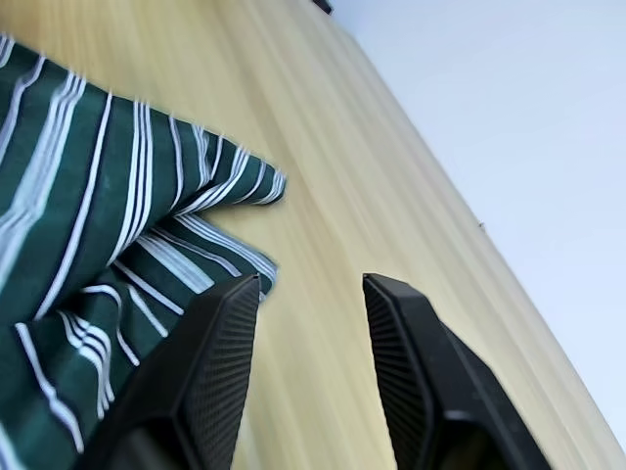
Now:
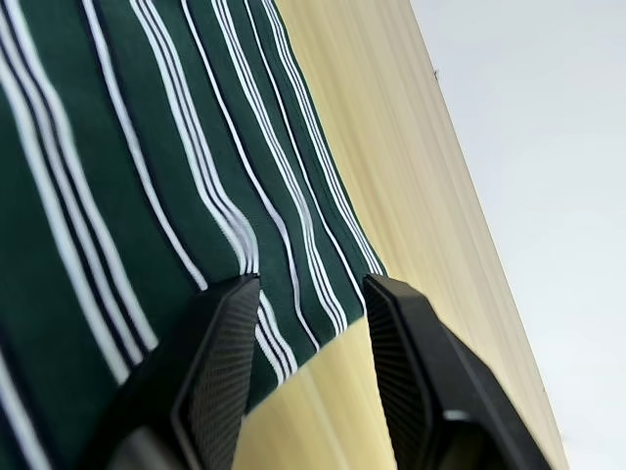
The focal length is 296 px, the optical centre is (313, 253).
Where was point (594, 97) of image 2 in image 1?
out of view
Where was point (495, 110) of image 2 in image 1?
[543, 261]
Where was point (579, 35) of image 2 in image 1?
[613, 193]
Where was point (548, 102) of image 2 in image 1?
[598, 253]
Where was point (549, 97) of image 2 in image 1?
[598, 249]
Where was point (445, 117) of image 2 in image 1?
[490, 273]
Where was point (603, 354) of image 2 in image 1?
out of view
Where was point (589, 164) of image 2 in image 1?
out of view
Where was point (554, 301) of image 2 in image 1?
out of view
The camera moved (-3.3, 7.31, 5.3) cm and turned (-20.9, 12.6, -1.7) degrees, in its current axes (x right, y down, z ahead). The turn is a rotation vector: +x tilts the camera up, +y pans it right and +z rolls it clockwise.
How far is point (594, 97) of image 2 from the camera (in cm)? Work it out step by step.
In image 1: out of view, so can't triangulate
Estimated depth ≈ 45.3 cm
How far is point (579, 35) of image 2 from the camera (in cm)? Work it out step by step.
In image 1: (613, 193)
Lens distortion: too large to triangulate
Estimated depth ≈ 44.2 cm
